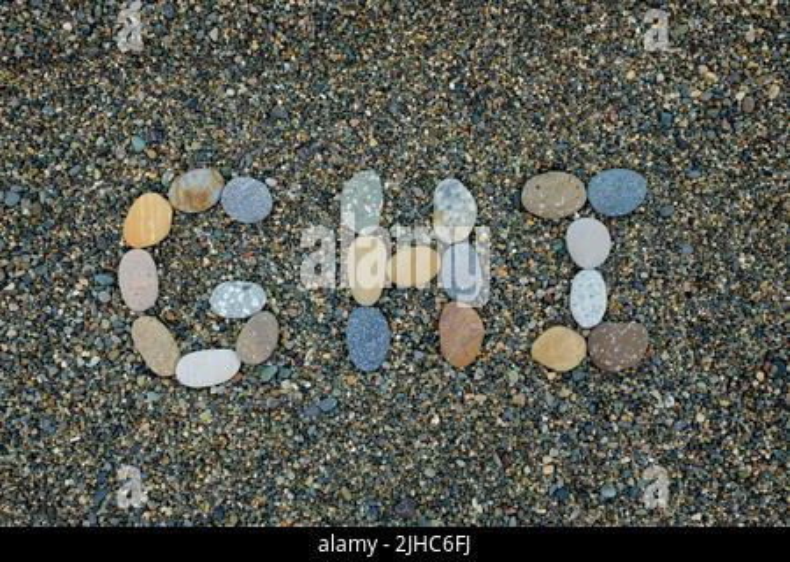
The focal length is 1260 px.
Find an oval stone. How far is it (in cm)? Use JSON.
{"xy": [367, 269], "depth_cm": 78.4}
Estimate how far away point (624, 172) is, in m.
0.782
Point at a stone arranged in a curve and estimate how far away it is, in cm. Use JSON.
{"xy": [460, 334], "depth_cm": 77.7}
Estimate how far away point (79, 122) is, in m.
0.791
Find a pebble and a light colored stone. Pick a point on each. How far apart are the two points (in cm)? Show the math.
Pebble: at (553, 195), depth ≈ 78.2 cm
Light colored stone: at (208, 367), depth ≈ 78.2 cm
Difference across the image ≈ 24.0 cm
Depth difference = 78.2 − 78.2 = 0.0 cm
Total distance = √(difference across the image² + depth difference²) = √(24.0² + 0.0²) = 24.0 cm
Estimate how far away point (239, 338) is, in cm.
78.4
